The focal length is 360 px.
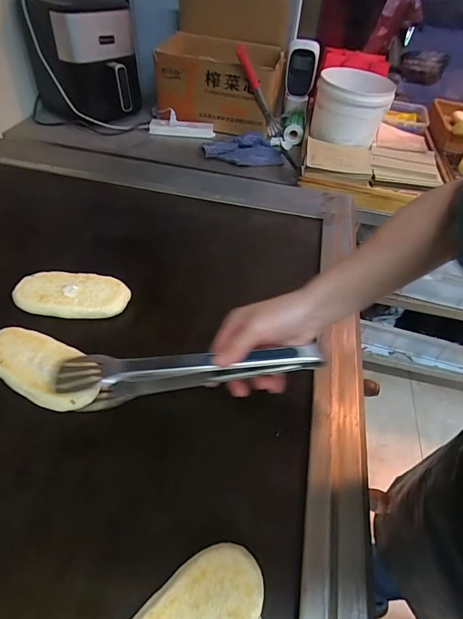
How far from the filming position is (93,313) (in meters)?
0.468

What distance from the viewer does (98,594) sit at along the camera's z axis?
29.6 cm

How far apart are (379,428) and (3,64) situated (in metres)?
1.845

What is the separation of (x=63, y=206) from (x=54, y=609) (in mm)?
569

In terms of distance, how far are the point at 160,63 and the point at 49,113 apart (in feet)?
1.446

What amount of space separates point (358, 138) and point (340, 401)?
89.2 centimetres

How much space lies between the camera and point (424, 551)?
674 mm

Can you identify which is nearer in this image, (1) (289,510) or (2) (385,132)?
(1) (289,510)

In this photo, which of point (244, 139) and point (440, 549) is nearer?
point (440, 549)

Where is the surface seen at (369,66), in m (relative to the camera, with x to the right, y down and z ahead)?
(0.418, -0.737, 1.086)

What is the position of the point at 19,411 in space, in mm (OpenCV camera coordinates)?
(-221, 105, 384)

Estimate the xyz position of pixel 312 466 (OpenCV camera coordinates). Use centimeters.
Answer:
(8.5, 16.3, 38.1)

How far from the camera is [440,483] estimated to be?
0.607 m

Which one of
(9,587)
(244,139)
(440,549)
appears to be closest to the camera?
(9,587)

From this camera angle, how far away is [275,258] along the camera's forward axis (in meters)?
0.604

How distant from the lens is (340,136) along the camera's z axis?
1032 mm

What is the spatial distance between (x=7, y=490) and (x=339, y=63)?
131.6 cm

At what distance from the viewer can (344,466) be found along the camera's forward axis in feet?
1.277

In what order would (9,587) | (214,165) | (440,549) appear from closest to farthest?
(9,587), (440,549), (214,165)

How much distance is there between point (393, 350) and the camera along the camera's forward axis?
1.415 metres

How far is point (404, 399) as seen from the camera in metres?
1.501

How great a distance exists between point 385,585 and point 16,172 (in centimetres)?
126.3

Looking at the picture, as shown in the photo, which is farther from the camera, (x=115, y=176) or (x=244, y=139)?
(x=244, y=139)
